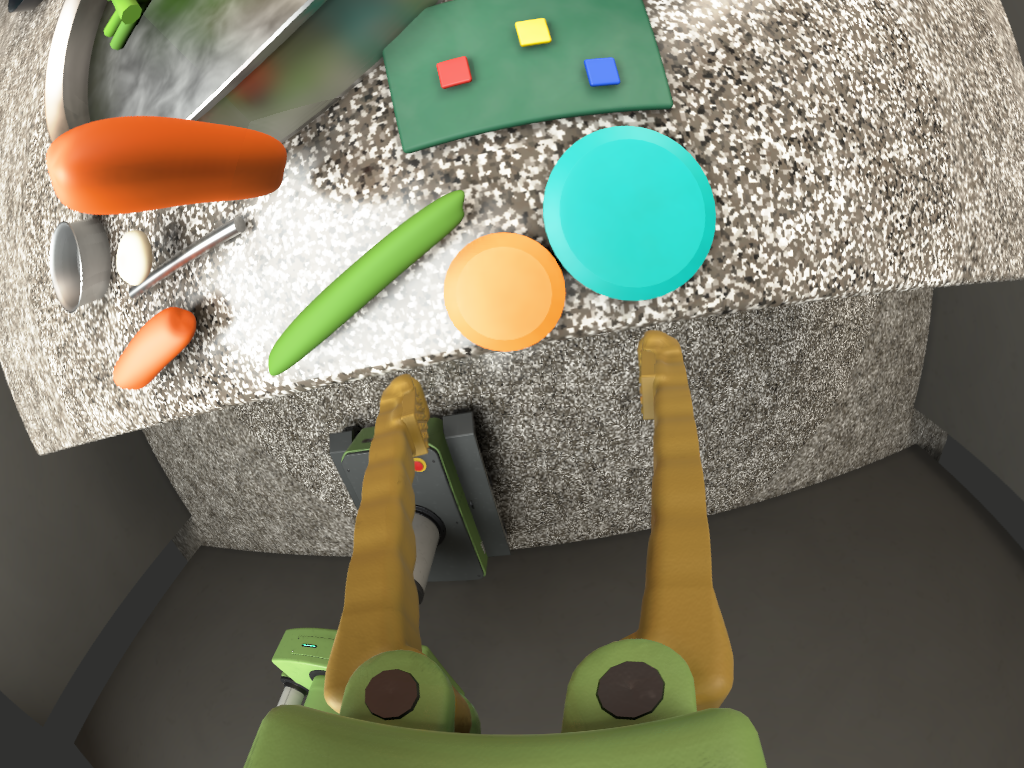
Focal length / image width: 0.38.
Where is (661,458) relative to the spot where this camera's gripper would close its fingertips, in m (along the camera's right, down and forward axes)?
(0.029, 0.022, -0.083)

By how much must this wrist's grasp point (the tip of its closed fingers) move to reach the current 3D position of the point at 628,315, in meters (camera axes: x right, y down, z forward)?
(0.082, -0.050, 0.115)

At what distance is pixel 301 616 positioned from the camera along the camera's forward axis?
1.27m

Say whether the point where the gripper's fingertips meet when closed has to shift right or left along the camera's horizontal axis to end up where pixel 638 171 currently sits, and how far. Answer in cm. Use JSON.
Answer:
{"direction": "right", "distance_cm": 7.9}

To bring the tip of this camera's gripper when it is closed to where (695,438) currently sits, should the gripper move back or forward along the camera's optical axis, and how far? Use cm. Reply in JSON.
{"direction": "back", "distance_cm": 8.2}

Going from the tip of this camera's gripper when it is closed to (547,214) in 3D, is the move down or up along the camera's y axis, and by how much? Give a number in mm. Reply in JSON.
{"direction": "up", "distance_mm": 114}

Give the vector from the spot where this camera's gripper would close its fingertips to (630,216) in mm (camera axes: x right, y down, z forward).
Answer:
(74, -113, 71)

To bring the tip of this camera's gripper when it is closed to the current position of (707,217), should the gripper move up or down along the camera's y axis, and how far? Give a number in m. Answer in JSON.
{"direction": "up", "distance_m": 0.118}

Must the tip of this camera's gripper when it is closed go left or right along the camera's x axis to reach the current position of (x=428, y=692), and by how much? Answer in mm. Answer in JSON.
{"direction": "left", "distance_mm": 20}

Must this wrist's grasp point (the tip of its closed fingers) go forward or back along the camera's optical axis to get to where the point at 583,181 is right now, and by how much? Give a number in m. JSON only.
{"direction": "forward", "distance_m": 0.063}

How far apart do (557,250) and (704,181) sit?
0.405ft

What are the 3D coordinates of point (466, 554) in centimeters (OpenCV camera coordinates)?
(-15.0, 56.1, 118.8)

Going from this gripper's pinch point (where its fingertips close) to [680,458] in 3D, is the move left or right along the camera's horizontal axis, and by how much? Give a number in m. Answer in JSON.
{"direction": "right", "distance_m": 0.033}

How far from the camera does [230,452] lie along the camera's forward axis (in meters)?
1.39

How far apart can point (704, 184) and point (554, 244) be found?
122mm

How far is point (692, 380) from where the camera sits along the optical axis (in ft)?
3.80

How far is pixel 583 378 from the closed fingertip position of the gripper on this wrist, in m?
1.02

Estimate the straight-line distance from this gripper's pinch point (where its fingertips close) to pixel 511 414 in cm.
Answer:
106.9

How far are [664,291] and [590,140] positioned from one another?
0.400 ft

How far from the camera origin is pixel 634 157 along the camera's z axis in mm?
227
